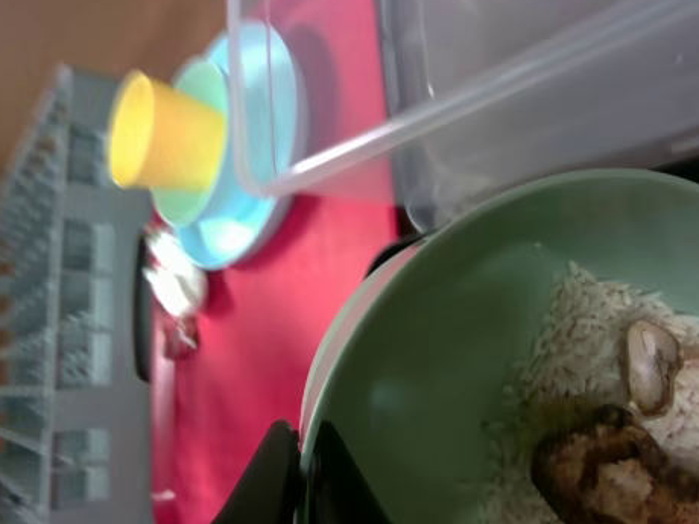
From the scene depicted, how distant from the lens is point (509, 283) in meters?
0.13

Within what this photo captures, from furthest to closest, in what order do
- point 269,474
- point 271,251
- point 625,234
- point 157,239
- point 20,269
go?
point 20,269 > point 157,239 > point 271,251 > point 625,234 > point 269,474

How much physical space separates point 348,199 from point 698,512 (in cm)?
20.7

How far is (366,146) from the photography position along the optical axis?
14.5cm

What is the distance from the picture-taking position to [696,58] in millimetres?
174

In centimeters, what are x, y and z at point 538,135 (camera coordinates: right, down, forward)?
(7.6, -5.1, 20.7)

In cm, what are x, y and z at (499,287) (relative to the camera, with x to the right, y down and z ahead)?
(3.6, 0.6, 12.5)

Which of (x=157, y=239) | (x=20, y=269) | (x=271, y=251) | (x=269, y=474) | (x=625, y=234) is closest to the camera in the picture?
(x=269, y=474)

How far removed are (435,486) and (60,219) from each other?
413mm

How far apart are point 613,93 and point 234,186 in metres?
0.21

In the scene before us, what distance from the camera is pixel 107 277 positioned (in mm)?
432

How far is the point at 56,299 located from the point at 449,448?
392 millimetres

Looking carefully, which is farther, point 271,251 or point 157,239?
point 157,239

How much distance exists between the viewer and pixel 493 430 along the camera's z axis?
0.13 metres

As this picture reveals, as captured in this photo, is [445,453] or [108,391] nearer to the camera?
[445,453]

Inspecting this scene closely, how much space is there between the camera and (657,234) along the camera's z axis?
0.380 ft

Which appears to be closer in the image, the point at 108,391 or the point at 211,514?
the point at 211,514

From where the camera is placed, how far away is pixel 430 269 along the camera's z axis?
0.370 ft

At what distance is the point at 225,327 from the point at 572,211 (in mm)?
302

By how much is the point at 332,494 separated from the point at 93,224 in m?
0.44

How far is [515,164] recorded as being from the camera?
0.708 feet

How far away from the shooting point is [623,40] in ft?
0.32

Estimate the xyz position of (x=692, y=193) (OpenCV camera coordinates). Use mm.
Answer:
(68, -14, 104)
